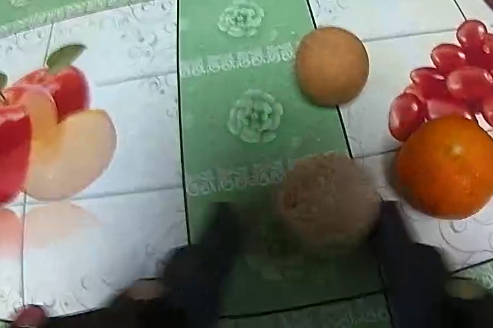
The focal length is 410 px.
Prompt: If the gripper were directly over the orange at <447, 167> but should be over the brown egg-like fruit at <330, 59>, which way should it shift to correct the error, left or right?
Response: left

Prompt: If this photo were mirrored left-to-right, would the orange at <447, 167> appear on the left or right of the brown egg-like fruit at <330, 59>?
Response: left

